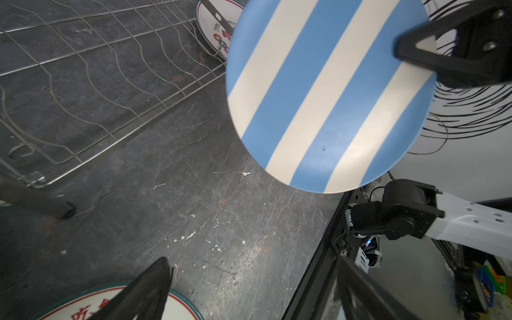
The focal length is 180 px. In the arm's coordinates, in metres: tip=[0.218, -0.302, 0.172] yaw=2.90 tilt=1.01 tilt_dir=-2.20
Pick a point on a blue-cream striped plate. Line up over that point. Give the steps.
Blue-cream striped plate: pixel (327, 91)
Where the gripper would land: (184, 258)
Error right in the picture ≈ 0.075 m
Error up in the picture ≈ 0.136 m
Picture right, in the arm's axes = (cos(yaw), sin(yaw)) = (cos(2.90), sin(2.90)) = (-0.971, 0.239)
Picture up, in the arm's axes = (-sin(yaw), cos(yaw)) = (-0.239, -0.971)
Move = error right · picture right + error up · picture up = 0.075 · (-0.971, 0.239) + 0.136 · (-0.239, -0.971) = (-0.105, -0.114) m
New position = tip + move = (0.218, -0.302) + (-0.105, -0.114) = (0.113, -0.416) m
Length of the move = √((-0.105)² + (-0.114)²) = 0.155 m
Already lined up (within 0.02 m)? 0.155 ≥ 0.02, so no
